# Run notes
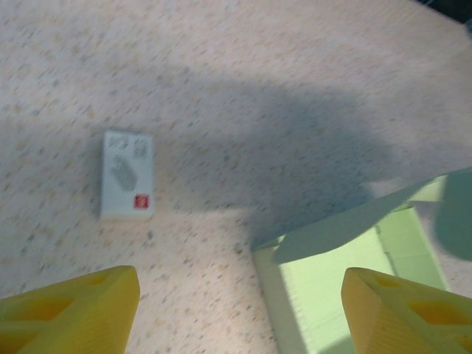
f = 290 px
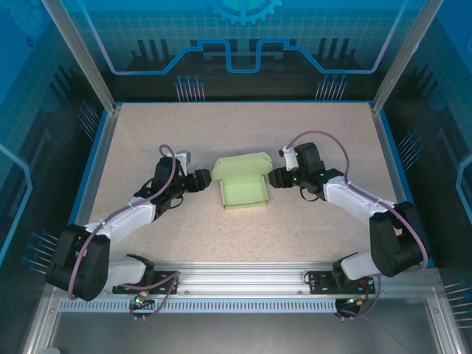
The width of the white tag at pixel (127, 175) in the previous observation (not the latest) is 29 mm.
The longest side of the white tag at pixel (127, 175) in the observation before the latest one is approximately 55 mm.
